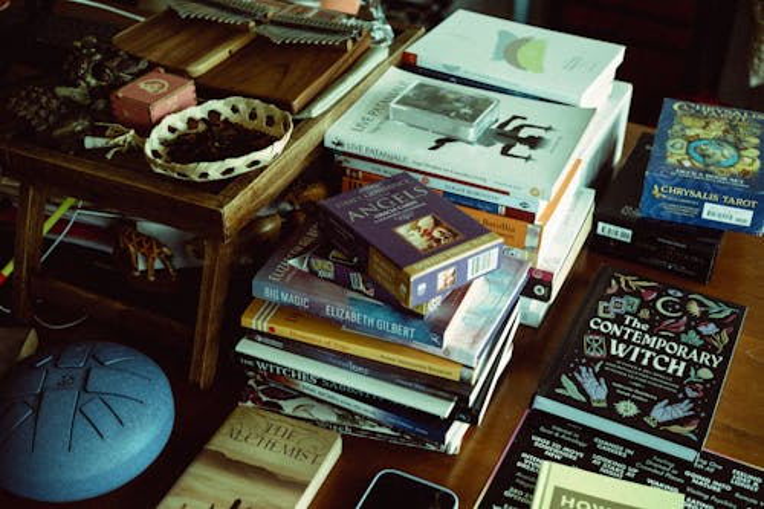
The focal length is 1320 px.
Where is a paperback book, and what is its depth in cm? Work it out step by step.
Position in the image: (414, 378)
Opposite edges: (243, 359), (500, 375)
Apparent size = √((500 - 243)² + (375 - 359)²) = 257 px
Real size ≈ 21.1 cm
Distance = focal length × real size / apparent size = 1320 × 21.1 / 257 = 108.4 cm
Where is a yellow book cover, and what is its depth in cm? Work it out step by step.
Position in the image: (346, 340)
Opposite edges: (245, 309), (471, 376)
Apparent size = √((471 - 245)² + (376 - 309)²) = 236 px
Real size ≈ 19.5 cm
Distance = focal length × real size / apparent size = 1320 × 19.5 / 236 = 109.1 cm
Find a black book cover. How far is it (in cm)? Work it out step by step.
Position in the image: (644, 361)
Opposite edges: (538, 390), (738, 337)
Apparent size = √((738 - 538)² + (390 - 337)²) = 207 px
Real size ≈ 17.8 cm
Distance = focal length × real size / apparent size = 1320 × 17.8 / 207 = 113.5 cm
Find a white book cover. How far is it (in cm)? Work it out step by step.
Position in the image: (480, 162)
Opposite edges: (330, 126), (575, 153)
Apparent size = √((575 - 330)² + (153 - 126)²) = 246 px
Real size ≈ 22.2 cm
Distance = focal length × real size / apparent size = 1320 × 22.2 / 246 = 119.1 cm
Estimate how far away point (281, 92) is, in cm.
118.9
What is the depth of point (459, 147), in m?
1.188
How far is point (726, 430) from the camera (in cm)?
111.6
